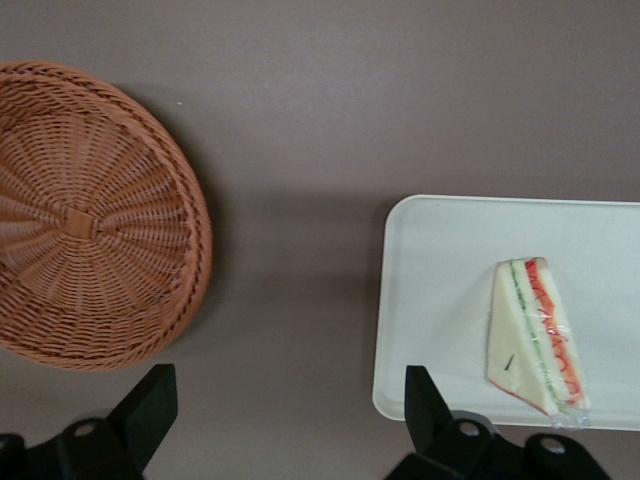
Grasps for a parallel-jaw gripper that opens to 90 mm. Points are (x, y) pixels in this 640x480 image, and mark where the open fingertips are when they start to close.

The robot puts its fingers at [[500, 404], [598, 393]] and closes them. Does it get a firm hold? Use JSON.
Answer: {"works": true}

